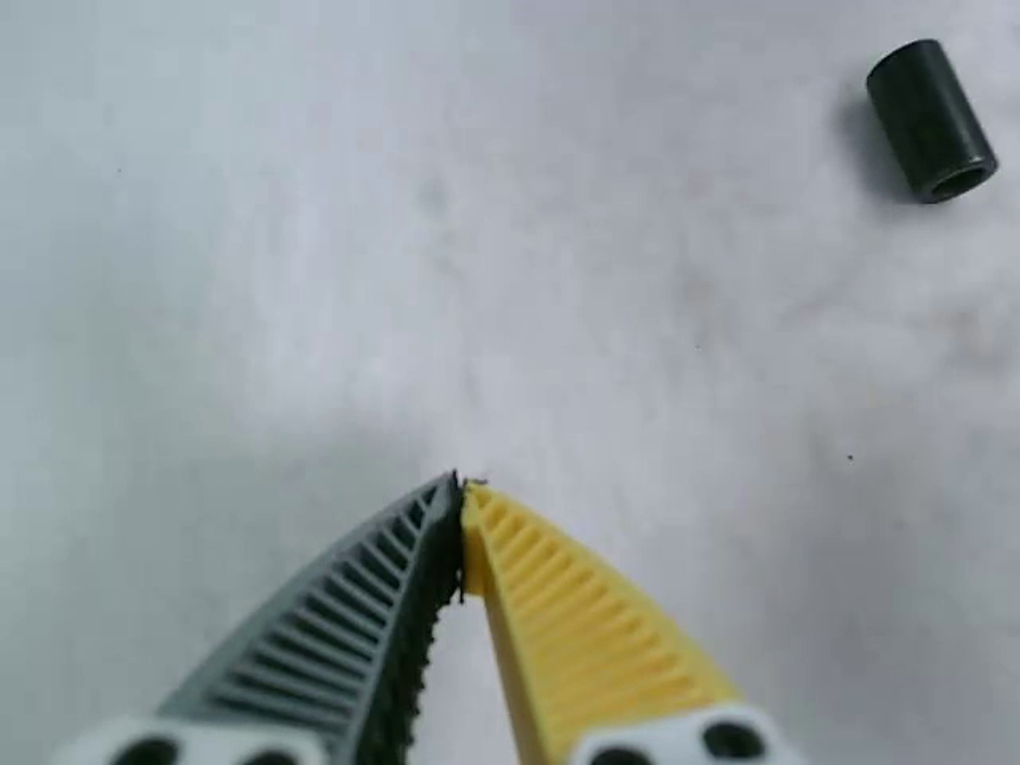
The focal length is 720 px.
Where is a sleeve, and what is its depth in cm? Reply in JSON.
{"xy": [933, 120], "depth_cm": 16.7}
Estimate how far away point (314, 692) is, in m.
0.081
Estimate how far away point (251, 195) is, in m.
0.198
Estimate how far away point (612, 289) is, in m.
0.179
